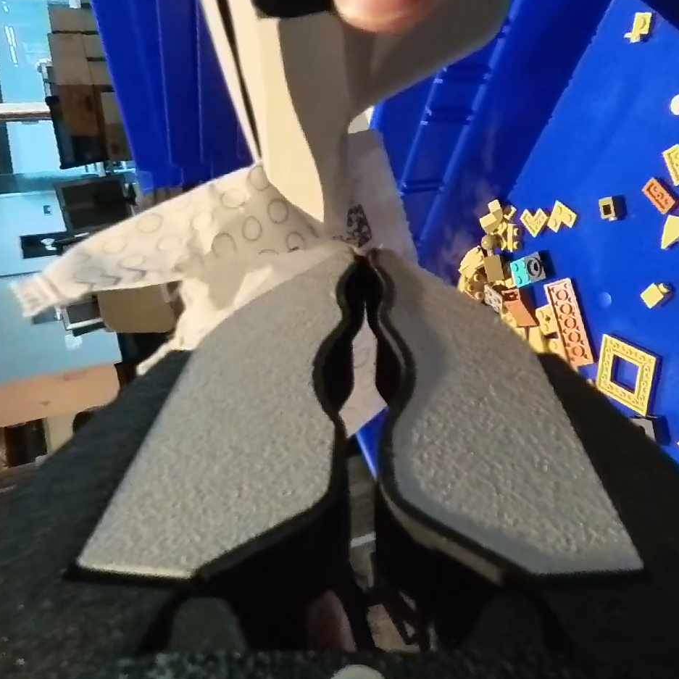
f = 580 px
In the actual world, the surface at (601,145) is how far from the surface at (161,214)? 0.232 meters
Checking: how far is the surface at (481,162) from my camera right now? 0.319 meters
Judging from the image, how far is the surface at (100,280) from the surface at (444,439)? 0.085 meters
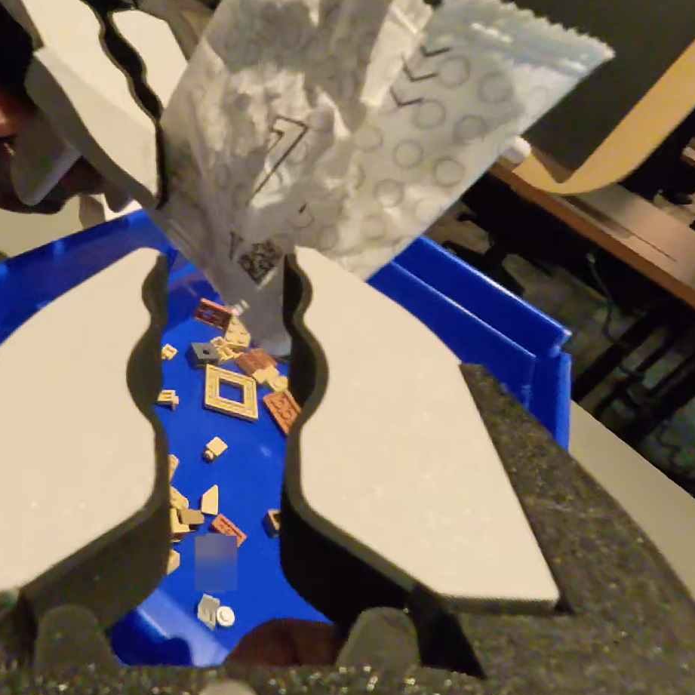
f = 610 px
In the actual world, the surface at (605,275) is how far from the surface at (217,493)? 1.509 meters
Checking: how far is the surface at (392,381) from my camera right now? 0.094 meters
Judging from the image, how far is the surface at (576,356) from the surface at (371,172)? 2.892 meters
